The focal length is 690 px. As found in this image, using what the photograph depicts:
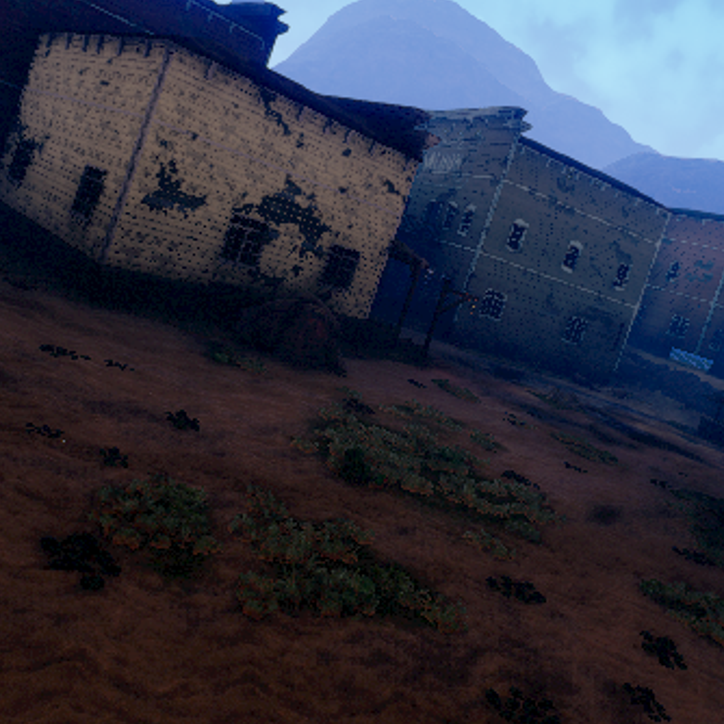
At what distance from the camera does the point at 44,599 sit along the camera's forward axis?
257 inches

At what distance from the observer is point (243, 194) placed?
20207 millimetres

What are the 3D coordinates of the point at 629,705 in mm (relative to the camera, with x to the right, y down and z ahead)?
(2875, 3583, 7822)

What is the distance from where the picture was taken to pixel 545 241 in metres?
37.0

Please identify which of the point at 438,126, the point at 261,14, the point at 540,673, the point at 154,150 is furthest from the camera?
the point at 438,126

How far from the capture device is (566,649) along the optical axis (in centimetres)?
861

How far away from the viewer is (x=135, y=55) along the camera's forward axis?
60.8ft

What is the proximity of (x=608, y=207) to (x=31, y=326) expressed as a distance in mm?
32419

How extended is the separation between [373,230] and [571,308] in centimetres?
1896

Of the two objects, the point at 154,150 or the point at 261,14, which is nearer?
the point at 154,150

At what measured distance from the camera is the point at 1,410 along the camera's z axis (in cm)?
995

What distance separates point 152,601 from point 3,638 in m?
1.35

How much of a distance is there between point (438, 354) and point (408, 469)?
17.9m

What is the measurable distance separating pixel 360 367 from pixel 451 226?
19044mm

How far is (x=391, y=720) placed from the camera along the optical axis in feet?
21.1

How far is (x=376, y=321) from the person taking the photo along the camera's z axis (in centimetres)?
2607

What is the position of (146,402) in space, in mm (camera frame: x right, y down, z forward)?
(-3659, 592, 12311)

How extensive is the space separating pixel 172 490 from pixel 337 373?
36.1 ft

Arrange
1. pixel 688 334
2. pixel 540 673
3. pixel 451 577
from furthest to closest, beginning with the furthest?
pixel 688 334 → pixel 451 577 → pixel 540 673

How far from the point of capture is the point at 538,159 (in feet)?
116

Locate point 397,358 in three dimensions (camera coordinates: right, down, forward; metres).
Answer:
(1.38, -0.27, 25.76)

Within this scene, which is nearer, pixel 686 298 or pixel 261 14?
pixel 261 14
